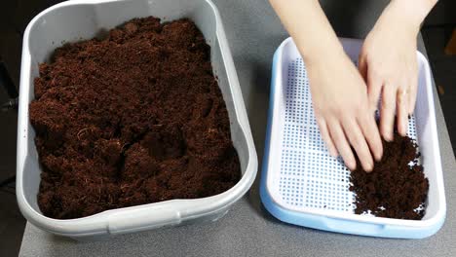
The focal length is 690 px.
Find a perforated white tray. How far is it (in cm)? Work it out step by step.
Pixel: (325, 174)
Edge pixels: (269, 114), (438, 227)
Size in the image = √((438 − 269)² + (227 − 114)²) = 203 px
Real size ≈ 29.0 cm
Depth = focal length × real size / size in the image = 690 × 29.0 / 203 = 98.6 cm
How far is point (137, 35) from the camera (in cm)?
103.9
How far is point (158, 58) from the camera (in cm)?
101.2
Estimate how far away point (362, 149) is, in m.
0.93
